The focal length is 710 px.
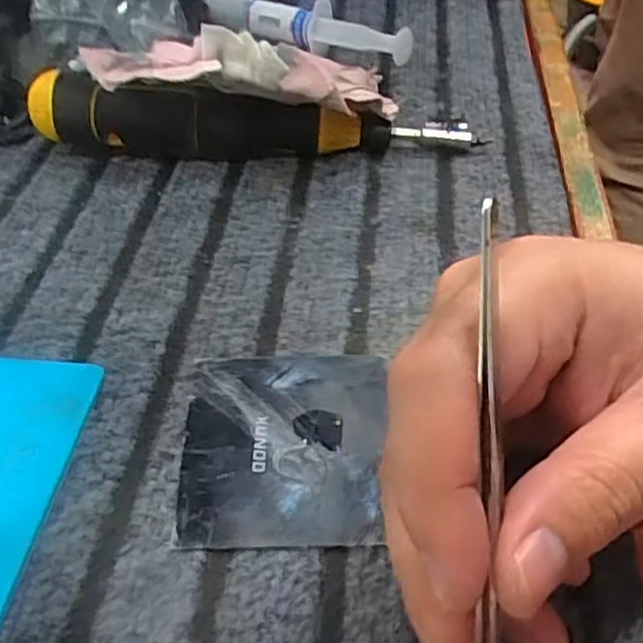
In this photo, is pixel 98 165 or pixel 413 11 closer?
pixel 98 165

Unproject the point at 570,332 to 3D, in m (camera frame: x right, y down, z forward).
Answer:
(0.059, 0.003, 0.167)

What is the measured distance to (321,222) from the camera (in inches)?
13.05

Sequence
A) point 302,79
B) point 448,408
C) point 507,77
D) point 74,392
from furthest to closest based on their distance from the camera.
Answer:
point 507,77 → point 302,79 → point 74,392 → point 448,408

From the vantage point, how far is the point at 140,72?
1.027 feet

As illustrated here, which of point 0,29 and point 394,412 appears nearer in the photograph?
point 394,412

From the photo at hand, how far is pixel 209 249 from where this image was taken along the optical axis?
32.2 cm

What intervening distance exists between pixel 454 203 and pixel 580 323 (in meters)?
0.182

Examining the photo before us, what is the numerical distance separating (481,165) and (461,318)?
0.227 meters

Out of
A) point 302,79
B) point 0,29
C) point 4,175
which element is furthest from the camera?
point 0,29

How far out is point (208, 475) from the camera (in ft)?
0.774

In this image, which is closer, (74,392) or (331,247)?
(74,392)

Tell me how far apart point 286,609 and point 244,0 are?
0.390 meters

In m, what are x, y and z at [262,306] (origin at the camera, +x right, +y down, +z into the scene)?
(-0.024, -0.006, 0.293)

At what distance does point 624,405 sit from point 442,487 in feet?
0.181

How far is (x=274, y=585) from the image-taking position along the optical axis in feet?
0.688

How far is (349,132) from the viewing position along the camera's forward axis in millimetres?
359

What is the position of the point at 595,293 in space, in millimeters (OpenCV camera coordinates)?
(65, -7, 167)

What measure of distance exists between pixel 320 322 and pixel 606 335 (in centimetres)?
13.6

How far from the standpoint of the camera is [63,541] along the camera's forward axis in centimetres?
22.2

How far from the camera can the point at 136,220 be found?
1.112 ft

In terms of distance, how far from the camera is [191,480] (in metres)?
0.235

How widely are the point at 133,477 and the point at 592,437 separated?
149mm
